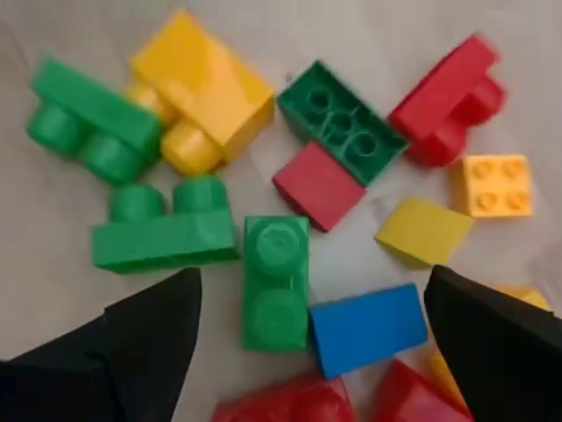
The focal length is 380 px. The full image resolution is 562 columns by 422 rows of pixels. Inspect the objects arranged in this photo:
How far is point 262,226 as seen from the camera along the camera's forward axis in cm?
16.2

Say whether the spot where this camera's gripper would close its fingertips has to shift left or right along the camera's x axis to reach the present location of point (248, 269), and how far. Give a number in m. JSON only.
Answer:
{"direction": "left", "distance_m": 0.024}

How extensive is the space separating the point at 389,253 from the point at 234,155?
0.098 m

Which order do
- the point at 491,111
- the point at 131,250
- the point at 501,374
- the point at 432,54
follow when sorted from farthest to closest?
the point at 432,54 > the point at 491,111 > the point at 131,250 > the point at 501,374

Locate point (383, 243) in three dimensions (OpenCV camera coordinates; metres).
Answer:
(0.052, 0.016, 0.194)

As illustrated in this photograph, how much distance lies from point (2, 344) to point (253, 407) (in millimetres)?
130

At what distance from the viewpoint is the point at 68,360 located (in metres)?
0.055

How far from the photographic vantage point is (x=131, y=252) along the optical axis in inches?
6.50

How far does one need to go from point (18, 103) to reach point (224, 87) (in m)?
0.121

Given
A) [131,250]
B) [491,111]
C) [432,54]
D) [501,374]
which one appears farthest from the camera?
[432,54]

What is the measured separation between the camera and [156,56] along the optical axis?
0.181 meters

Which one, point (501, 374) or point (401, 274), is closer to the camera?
point (501, 374)

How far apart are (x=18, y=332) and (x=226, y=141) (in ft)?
0.469

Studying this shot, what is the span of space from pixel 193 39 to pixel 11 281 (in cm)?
15.4

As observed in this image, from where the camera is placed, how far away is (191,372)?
0.626ft

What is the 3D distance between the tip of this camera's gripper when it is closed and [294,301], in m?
0.056

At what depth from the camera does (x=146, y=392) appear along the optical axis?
71 millimetres

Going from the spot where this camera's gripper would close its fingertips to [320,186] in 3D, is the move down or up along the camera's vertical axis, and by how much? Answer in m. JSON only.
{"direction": "up", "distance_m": 0.031}

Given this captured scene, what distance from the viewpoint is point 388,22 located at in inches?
8.78

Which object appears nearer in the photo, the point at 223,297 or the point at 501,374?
the point at 501,374

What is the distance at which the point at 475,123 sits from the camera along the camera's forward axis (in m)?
0.200

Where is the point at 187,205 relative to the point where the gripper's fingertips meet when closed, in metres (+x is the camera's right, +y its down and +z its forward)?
(-0.053, -0.021, 0.065)

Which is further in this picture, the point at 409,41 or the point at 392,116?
the point at 409,41

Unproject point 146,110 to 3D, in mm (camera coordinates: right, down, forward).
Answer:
(-62, -46, 175)

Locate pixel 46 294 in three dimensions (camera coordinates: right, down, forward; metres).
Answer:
(-0.120, 0.043, 0.192)

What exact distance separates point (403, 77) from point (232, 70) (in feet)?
0.333

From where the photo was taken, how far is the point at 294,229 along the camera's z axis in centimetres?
16.5
